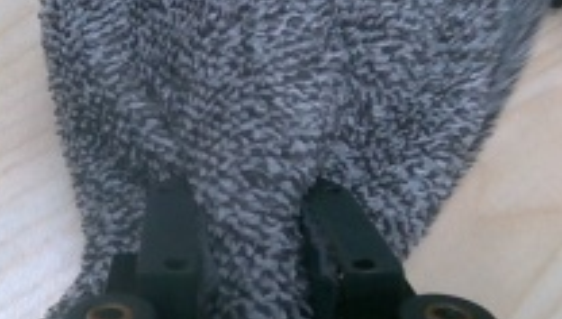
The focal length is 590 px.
> Which is the far one, point [303, 228] or point [341, 82]?
Point [341, 82].
> Which has more distance from the camera: point [463, 309] or point [160, 50]?
Point [160, 50].
> What's the depth to the cloth at [290, 36]?
11.6 cm.
> Compute the norm of the vector from the cloth at [290, 36] to point [209, 231].
4.4 cm.
> Which of the two, point [209, 231] or point [355, 25], is further from the camera?
Point [355, 25].
> I'm wondering how far point [355, 25] is from point [303, 228].
5.1 cm.
> Please tell me the depth of point [433, 158] as seen from the camera.
11.3 cm.
> If I drew a straight line from point [463, 309] to point [160, 50], how long would it be?
7.2 cm.
